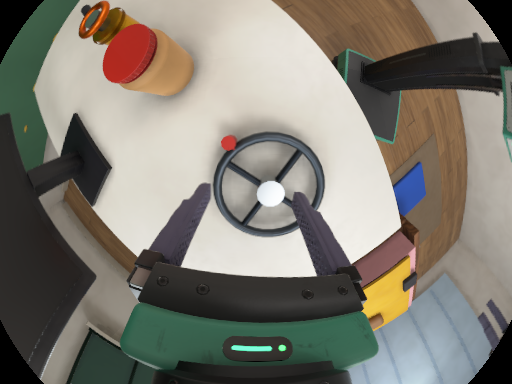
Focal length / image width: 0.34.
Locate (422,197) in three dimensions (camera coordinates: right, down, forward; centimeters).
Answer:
(157.1, 5.2, 108.7)

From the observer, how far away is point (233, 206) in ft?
1.06

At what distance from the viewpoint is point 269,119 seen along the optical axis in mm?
261

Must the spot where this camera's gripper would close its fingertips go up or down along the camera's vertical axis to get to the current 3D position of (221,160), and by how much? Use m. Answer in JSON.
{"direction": "up", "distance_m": 0.052}

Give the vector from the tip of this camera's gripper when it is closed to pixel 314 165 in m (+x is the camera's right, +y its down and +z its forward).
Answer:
(0.097, -0.045, 0.093)

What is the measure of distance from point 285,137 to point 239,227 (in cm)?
17.3

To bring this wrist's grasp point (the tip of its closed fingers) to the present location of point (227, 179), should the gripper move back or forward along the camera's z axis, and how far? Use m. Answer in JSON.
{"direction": "forward", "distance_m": 0.135}

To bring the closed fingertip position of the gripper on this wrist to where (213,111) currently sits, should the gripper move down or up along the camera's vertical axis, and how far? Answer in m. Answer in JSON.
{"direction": "up", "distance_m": 0.135}

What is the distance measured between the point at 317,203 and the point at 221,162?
0.573 feet

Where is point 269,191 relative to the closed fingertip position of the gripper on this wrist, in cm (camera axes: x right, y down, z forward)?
(2.5, -0.4, 10.1)

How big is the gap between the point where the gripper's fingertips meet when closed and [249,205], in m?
0.16

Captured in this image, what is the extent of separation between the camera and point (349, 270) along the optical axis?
0.07 meters

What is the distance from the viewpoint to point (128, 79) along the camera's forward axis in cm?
12.3

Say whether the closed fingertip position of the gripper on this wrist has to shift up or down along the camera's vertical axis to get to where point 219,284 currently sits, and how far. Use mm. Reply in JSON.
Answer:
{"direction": "down", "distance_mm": 29}

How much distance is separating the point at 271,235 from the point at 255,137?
17.7 cm

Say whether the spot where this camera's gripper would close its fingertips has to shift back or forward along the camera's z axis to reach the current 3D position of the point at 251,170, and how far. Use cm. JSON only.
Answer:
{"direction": "forward", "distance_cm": 12.8}

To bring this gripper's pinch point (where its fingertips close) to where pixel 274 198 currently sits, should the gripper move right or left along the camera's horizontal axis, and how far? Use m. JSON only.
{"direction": "right", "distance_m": 0.033}

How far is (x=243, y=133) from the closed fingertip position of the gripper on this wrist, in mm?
143

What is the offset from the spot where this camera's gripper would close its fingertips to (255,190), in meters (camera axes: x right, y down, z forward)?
(0.003, -0.006, 0.143)

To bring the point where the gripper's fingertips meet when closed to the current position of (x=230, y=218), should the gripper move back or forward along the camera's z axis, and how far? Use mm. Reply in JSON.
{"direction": "forward", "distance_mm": 130}
